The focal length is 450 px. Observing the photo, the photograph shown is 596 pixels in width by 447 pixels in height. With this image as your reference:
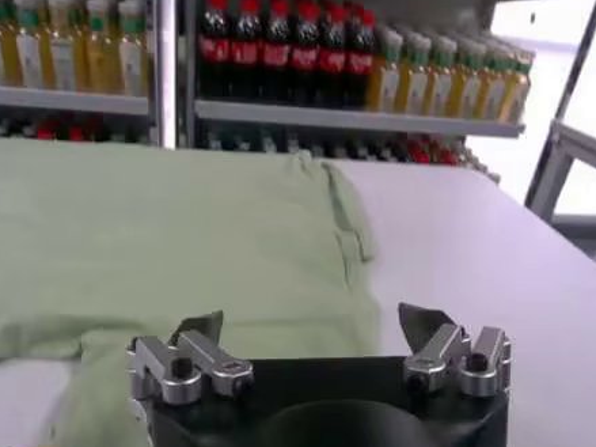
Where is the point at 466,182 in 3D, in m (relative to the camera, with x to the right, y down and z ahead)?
(0.199, -0.048, 0.529)

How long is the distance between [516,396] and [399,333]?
0.256ft

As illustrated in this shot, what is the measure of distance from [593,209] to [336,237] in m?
2.269

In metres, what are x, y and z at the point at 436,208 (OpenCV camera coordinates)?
(0.144, -0.016, 0.466)

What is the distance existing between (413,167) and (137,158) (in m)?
0.321

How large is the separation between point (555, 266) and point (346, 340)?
0.730 feet

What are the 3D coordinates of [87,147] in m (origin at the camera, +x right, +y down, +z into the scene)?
(-0.235, -0.085, 0.503)

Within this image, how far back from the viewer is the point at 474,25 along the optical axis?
1.073 meters

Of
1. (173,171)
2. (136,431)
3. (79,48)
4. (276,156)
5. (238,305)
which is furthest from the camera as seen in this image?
(79,48)

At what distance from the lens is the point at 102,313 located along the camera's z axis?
29.2cm

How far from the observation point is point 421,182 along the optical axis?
51.5 centimetres

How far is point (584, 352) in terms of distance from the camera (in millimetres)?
306

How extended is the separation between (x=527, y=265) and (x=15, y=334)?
1.281ft

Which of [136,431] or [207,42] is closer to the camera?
[136,431]

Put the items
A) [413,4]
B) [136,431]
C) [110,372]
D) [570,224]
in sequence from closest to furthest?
1. [136,431]
2. [110,372]
3. [413,4]
4. [570,224]

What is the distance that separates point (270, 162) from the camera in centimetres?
51.6

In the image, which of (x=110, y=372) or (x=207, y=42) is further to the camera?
(x=207, y=42)

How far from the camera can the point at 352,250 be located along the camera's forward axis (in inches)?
15.13

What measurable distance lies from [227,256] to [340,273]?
9.0cm

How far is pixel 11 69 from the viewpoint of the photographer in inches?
29.02

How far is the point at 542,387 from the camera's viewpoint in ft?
0.905

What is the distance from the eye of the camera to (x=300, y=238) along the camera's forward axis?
1.284 feet
